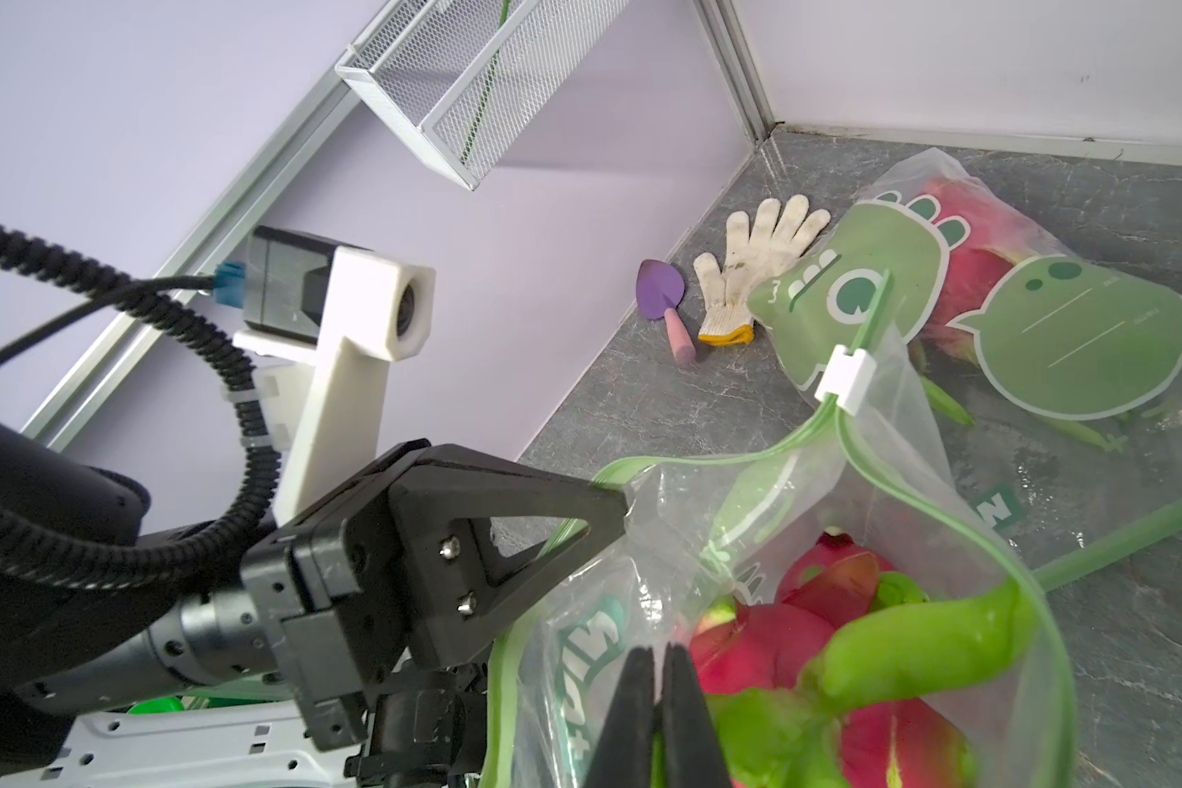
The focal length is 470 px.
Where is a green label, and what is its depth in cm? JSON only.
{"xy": [1080, 331], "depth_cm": 29.3}
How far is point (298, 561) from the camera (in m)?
0.129
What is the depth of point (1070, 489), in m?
0.325
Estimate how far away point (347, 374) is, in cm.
14.9
